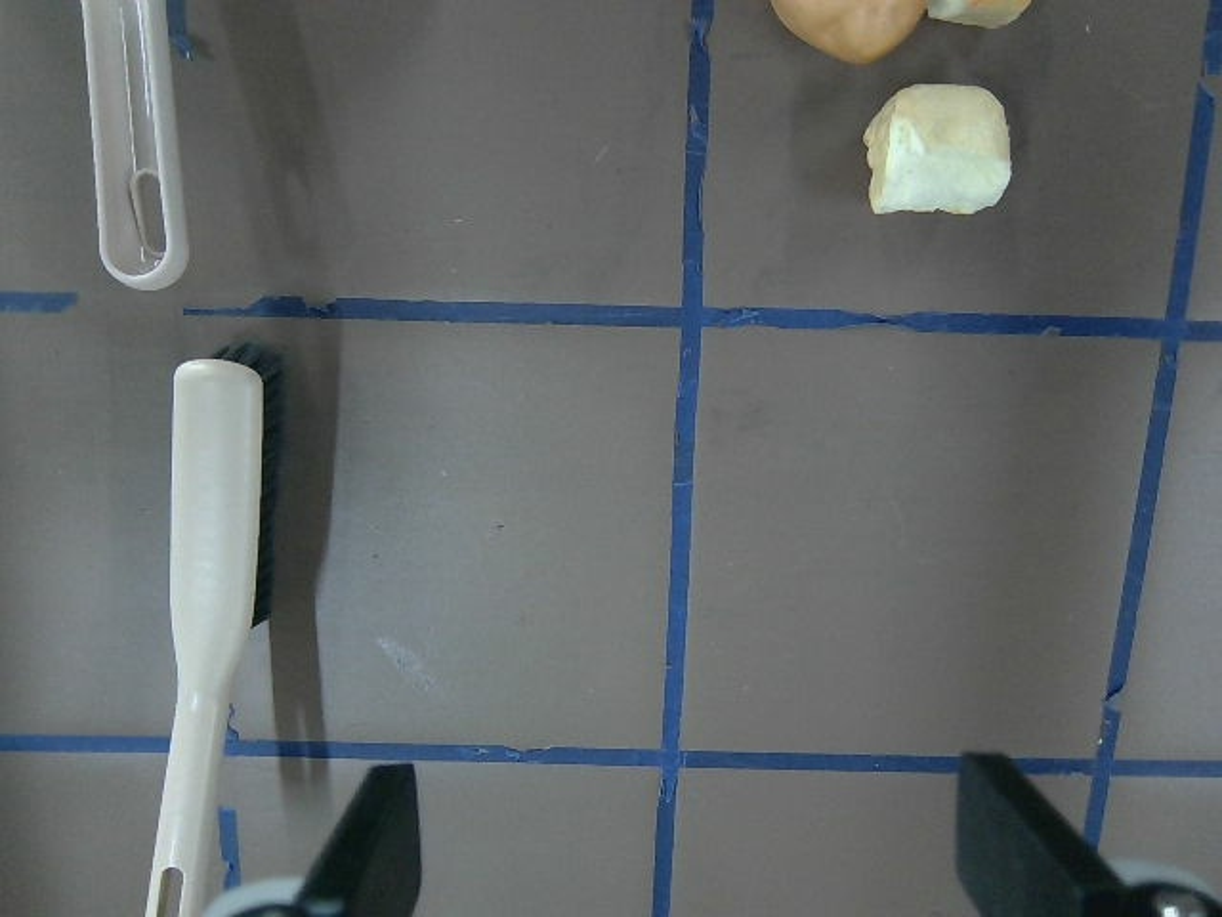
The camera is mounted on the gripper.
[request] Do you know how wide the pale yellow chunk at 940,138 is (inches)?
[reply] 2.3
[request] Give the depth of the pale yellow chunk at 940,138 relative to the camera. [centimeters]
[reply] 37.7
